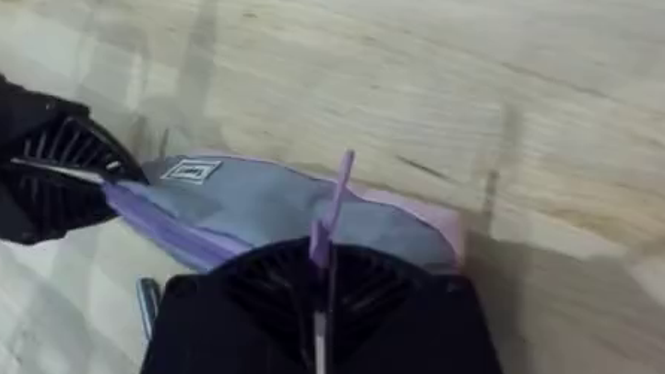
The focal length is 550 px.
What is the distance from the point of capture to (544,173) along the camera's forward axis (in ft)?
0.910

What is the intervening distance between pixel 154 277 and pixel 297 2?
23.7 cm

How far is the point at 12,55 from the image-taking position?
1.901 feet

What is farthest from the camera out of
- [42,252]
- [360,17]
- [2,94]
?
[42,252]

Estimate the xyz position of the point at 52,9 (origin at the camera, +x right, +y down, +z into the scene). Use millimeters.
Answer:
(-281, -179, 544)

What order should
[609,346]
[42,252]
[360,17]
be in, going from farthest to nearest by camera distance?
[42,252] → [360,17] → [609,346]

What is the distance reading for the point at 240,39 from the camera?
1.309 feet

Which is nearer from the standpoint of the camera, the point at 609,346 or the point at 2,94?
the point at 609,346

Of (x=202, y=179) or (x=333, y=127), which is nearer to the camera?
(x=202, y=179)

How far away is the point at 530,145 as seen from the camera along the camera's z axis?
0.926 ft

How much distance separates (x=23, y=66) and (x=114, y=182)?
0.338 m

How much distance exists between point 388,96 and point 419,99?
0.020 metres

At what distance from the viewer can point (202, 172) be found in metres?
0.328

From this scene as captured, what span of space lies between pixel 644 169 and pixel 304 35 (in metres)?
0.218

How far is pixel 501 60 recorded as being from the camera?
11.60 inches

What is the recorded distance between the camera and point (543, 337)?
27.0 centimetres

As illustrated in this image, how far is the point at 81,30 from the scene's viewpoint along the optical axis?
1.680 feet

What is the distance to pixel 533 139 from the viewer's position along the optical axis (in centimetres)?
28.2

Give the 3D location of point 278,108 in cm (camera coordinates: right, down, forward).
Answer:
(-3.7, -5.4, 37.4)

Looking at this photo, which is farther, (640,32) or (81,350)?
(81,350)

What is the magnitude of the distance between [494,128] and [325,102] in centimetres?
11.1

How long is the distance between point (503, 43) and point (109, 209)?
245mm

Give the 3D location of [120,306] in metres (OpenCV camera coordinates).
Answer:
(-0.177, 0.100, 0.447)
